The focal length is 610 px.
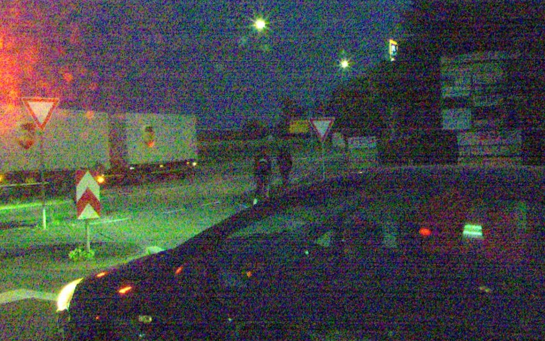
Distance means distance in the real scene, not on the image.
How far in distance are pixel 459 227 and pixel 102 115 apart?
30893 millimetres

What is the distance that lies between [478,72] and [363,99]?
93.4 ft

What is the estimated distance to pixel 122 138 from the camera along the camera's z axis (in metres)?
33.9

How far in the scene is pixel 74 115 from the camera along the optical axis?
97.4 ft

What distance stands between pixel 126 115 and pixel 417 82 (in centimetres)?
1618

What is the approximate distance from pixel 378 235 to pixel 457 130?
933 inches

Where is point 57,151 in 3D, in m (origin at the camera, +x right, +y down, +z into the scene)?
(-10.17, -0.88, 28.75)

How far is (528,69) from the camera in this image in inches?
829

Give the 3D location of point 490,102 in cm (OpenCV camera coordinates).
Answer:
(886, -264, 2462)

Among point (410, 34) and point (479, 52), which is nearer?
point (479, 52)

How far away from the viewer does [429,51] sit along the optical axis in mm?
26258

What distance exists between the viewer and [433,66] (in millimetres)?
26483

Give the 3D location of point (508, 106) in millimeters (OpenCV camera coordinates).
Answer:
(9672, -2515, 24866)

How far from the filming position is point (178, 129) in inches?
1500

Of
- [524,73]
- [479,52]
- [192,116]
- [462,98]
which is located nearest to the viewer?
[524,73]

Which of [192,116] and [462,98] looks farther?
[192,116]

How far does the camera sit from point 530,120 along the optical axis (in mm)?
24494

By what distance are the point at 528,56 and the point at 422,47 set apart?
6095 millimetres

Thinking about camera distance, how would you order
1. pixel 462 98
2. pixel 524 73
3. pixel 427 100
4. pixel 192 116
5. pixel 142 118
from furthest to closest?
1. pixel 192 116
2. pixel 142 118
3. pixel 427 100
4. pixel 462 98
5. pixel 524 73

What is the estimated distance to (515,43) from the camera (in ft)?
73.6

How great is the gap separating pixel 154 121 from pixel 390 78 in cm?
1495

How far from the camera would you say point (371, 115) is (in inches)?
2116
